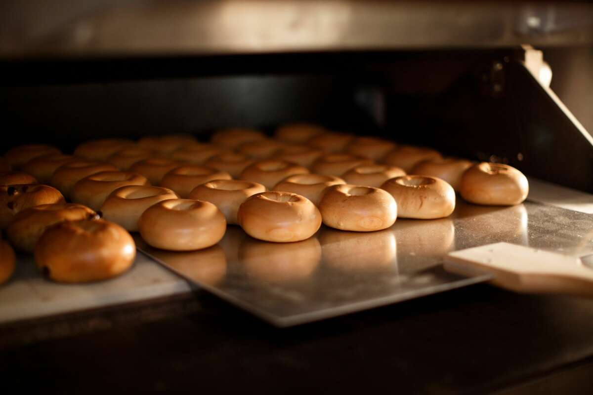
From this vantage point, how far off is the golden brown bagel at column 84, row 251? Answer: The range from the camera to the golden brown bagel at column 84, row 251 is 990mm.
The length of the golden brown bagel at column 84, row 251 is what? Answer: End to end, the golden brown bagel at column 84, row 251 spans about 108mm.
